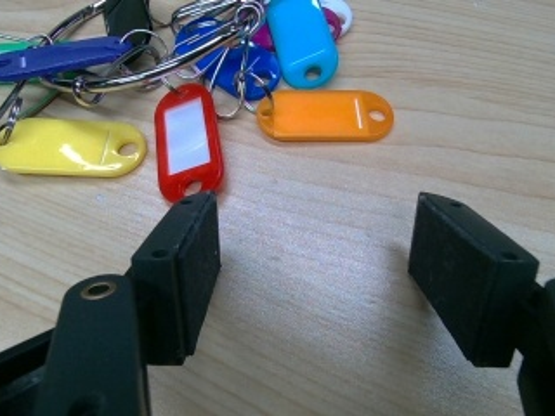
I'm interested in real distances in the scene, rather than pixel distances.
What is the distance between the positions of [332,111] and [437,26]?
0.242ft

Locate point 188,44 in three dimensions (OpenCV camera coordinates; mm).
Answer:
(-33, -61, 140)

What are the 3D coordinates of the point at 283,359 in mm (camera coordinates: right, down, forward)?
(2, 39, 98)

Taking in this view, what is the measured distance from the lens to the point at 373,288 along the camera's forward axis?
106 millimetres

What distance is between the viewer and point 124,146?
0.421ft

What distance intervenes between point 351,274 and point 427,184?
0.041 meters

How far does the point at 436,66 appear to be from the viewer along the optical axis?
14.8cm

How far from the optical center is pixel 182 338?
0.231 feet

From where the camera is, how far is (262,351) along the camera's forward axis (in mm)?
99

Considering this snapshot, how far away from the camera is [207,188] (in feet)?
0.387

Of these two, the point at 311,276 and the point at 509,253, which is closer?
the point at 509,253

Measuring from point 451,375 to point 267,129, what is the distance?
0.091 metres

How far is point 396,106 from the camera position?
0.453 feet

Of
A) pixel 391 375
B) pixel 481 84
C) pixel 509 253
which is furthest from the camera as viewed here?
pixel 481 84

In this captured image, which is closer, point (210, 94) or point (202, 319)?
point (202, 319)

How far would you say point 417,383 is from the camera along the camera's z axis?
0.310 feet

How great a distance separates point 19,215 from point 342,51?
13.1 cm

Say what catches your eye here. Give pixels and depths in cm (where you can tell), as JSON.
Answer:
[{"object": "light-blue plastic key tag", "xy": [302, 42], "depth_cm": 13.9}, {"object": "white plastic key tag", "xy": [339, 11]}]
